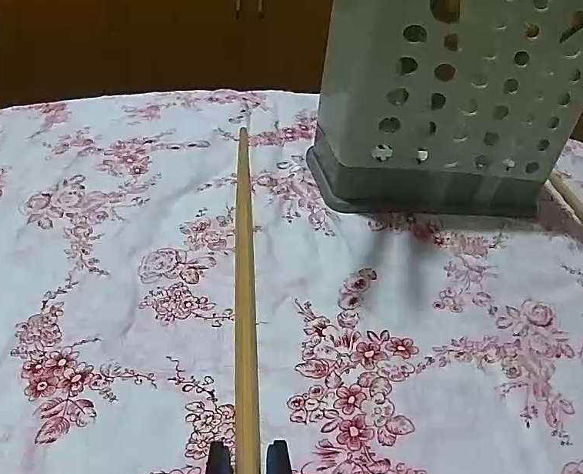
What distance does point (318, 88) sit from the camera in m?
1.423

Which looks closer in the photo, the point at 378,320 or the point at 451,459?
the point at 451,459

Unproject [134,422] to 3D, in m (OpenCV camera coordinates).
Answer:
(-0.047, 0.055, 0.129)

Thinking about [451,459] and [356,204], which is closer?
[451,459]

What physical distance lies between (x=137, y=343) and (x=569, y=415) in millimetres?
163

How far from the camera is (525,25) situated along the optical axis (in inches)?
6.89

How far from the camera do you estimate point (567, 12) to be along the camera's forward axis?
0.171m

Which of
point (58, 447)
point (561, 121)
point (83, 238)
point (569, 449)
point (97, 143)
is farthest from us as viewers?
point (97, 143)

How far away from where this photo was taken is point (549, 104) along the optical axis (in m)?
0.208

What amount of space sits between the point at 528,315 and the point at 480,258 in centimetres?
3.8

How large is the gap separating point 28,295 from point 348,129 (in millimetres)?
150

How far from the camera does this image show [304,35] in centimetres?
131.3

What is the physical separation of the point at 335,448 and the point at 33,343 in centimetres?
10.9

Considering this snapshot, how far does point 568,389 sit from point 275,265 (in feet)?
0.425

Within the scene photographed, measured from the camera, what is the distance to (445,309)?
0.184m

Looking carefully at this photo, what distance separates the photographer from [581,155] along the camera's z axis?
14.12 inches

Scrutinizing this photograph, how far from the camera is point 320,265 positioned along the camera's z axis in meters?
0.195

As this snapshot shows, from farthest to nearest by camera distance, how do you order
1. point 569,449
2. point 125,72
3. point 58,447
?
point 125,72 → point 569,449 → point 58,447

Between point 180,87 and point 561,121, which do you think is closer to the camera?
point 561,121

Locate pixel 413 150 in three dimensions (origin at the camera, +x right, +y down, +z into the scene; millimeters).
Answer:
(57, -42, 215)

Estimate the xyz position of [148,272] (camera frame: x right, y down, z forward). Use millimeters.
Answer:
(-56, 13, 180)

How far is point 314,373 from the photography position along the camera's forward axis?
152mm

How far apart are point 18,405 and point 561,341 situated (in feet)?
0.700
